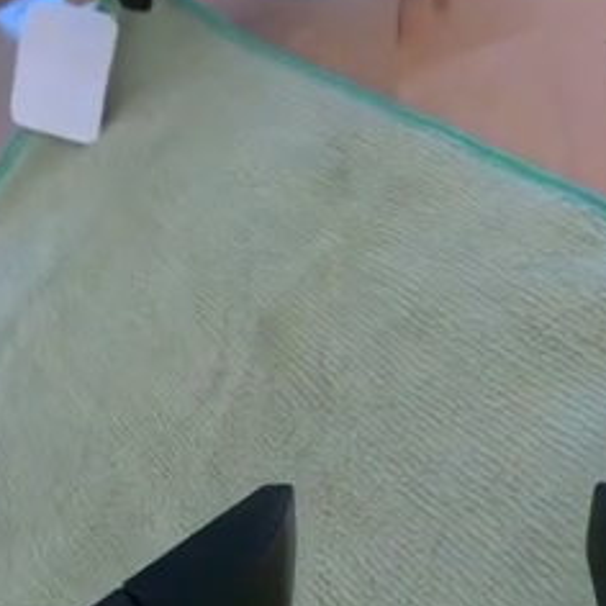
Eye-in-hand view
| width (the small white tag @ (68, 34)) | 3.5 cm |
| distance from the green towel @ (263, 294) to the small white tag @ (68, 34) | 16.6 cm |
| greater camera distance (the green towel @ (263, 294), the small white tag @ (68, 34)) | the small white tag |
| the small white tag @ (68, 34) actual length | 5.1 cm |
